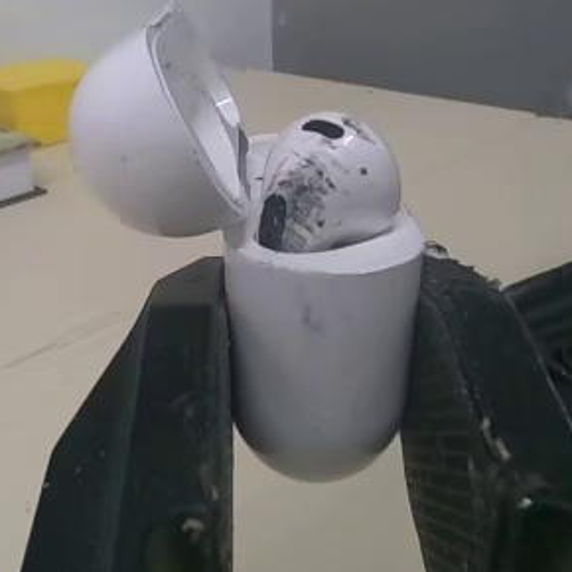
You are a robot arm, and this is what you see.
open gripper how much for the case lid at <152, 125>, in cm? 1.7 cm.
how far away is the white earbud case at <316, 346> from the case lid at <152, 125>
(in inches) 1.0 in.
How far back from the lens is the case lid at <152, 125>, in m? 0.070 m.
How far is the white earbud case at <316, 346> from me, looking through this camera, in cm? 7.4 cm.
